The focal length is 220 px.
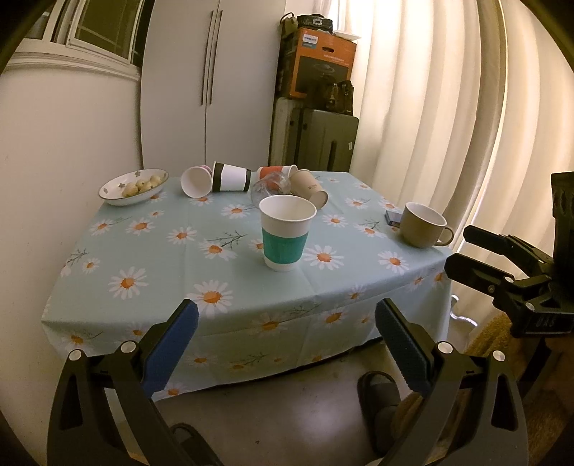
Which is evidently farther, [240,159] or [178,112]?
[240,159]

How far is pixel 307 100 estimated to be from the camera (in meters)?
1.170

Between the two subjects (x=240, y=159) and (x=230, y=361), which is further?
(x=240, y=159)

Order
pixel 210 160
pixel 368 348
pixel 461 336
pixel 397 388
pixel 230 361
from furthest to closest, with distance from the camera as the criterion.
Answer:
pixel 210 160 → pixel 461 336 → pixel 368 348 → pixel 397 388 → pixel 230 361

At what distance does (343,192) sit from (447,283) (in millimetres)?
375

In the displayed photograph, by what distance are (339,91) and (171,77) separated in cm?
115.8

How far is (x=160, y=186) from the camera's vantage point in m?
0.458

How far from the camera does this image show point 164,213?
0.417 meters

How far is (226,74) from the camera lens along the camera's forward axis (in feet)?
3.970

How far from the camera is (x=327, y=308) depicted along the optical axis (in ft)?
1.010

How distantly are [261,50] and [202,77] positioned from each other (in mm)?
475

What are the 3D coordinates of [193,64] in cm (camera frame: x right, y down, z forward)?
(-66.2, -123.0, 107.7)

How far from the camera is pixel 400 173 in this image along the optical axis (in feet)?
3.464

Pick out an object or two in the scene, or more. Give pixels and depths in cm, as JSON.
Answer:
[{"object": "table", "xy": [118, 315], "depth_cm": 20.6}]

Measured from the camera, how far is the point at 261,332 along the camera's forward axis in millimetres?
287

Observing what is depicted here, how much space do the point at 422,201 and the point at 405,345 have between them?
1.085 m

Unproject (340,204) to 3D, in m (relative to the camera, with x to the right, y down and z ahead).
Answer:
(0.132, -0.090, 0.540)

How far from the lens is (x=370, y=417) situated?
425 millimetres
